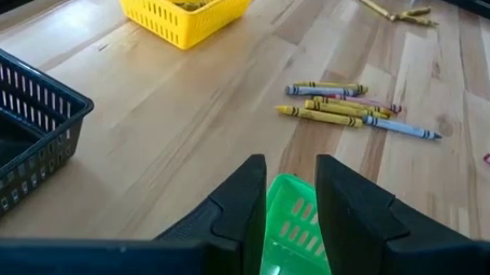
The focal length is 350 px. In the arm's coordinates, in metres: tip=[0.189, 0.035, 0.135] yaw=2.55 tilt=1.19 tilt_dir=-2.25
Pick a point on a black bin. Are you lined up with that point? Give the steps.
Black bin: at (0, 114)
Going straight down, the gripper lands: below the image
Gap right in the image ≈ -0.188 m
Gap up in the image ≈ 0.127 m
Image right, in the arm's axes = (cos(yaw), sin(yaw)) = (cos(2.55), sin(2.55)) = (-0.830, 0.558)
Image up, in the arm's axes = (-sin(yaw), cos(yaw)) = (-0.558, -0.830)
Move = gap right × image right + gap up × image up = -0.188 × (-0.830, 0.558) + 0.127 × (-0.558, -0.830) = (0.085, -0.210) m
New position = tip + move = (0.189, 0.035) + (0.085, -0.210) = (0.274, -0.175) m
Distance to move = √(0.085² + (-0.210)²) = 0.227 m
Lined up (within 0.02 m)? 0.227 ≥ 0.02, so no
